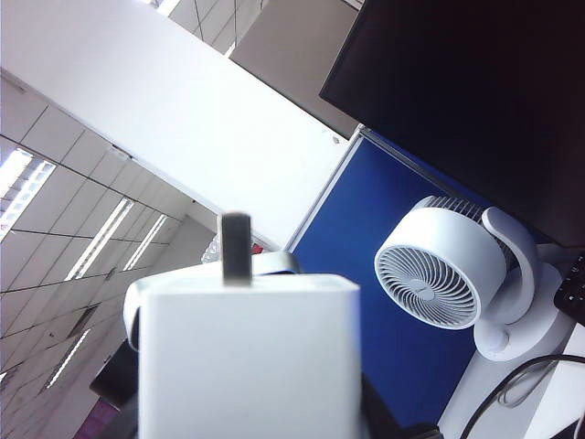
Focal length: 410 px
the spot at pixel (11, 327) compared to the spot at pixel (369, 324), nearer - The spot at pixel (369, 324).
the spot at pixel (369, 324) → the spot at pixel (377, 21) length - 55.0 centimetres.
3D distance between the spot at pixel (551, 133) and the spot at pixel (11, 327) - 315.2 centimetres.
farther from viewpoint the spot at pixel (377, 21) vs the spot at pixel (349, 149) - The spot at pixel (349, 149).
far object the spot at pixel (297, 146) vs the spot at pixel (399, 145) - The spot at pixel (297, 146).
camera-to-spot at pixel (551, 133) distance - 34.2 centimetres.
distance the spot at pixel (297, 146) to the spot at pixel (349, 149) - 92.8 centimetres.
